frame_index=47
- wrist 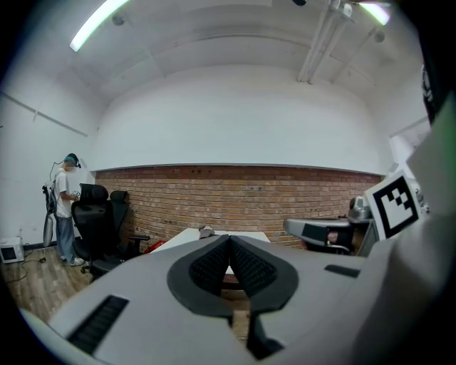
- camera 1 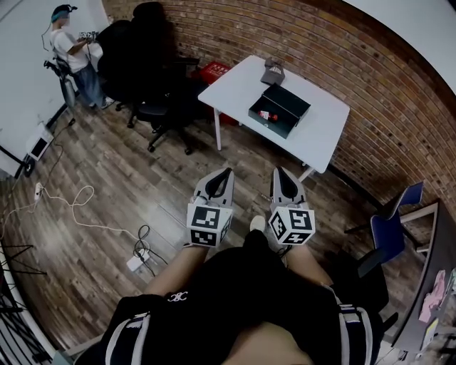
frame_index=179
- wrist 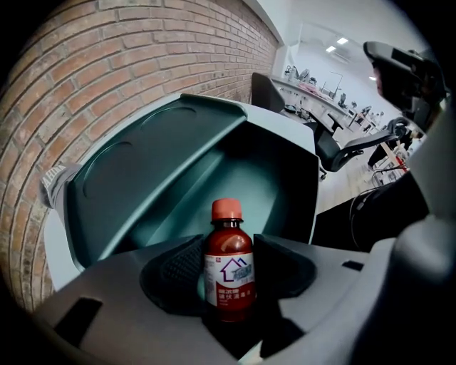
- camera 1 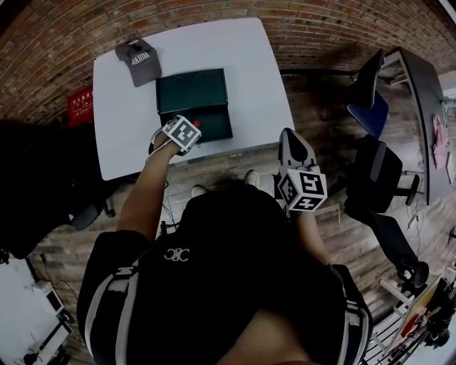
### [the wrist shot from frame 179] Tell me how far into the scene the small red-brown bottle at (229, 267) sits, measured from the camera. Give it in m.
0.071 m.

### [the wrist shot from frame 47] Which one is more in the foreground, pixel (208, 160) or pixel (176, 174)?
Pixel (208, 160).

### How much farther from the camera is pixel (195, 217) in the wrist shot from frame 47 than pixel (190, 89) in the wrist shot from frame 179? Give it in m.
0.632 m.

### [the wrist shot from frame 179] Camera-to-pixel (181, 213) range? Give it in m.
0.131 m.

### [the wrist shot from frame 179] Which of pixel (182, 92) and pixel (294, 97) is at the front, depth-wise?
Pixel (182, 92).

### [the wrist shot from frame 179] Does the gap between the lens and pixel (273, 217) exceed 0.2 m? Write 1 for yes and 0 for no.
0

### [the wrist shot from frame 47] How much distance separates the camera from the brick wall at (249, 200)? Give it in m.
1.072 m.

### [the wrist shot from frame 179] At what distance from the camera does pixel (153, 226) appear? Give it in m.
0.108 m.

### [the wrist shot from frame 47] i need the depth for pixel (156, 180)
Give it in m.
1.189 m.

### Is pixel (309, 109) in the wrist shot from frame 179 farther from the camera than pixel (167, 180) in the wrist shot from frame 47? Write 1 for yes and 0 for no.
1

